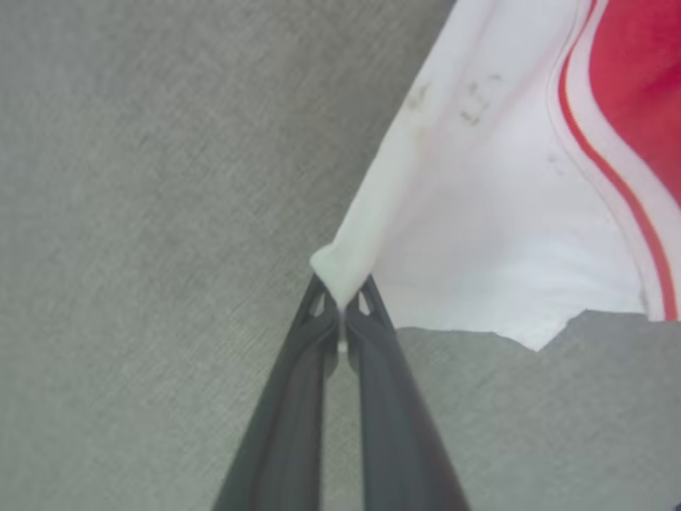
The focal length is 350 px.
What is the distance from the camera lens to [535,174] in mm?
133

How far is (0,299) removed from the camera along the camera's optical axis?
18.3 cm

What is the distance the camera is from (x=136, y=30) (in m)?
0.141

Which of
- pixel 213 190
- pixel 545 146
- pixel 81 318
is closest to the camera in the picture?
pixel 545 146

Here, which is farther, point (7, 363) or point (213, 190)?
point (7, 363)

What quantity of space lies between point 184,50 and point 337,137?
72mm

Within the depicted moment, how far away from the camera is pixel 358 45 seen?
12.8cm

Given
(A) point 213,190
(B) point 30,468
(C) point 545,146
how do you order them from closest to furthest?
(C) point 545,146 → (A) point 213,190 → (B) point 30,468

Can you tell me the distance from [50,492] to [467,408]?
252 mm

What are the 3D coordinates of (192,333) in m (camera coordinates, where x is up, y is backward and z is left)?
(-0.037, -0.167, 0.069)

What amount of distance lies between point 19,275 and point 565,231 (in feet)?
0.849

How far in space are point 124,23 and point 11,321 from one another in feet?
0.530

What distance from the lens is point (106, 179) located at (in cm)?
15.7

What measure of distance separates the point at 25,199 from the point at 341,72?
0.532 feet

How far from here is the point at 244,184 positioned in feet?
0.481

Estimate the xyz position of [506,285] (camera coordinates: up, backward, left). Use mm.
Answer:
(-13, -145, -71)

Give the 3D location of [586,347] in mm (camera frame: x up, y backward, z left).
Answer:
(-40, -145, -107)

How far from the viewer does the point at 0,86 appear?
0.160m

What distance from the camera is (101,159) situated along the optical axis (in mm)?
155

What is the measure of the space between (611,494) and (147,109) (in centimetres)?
29.4

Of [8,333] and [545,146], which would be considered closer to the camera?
[545,146]

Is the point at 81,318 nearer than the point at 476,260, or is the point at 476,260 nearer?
the point at 476,260

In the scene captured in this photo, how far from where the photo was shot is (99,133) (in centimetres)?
15.3
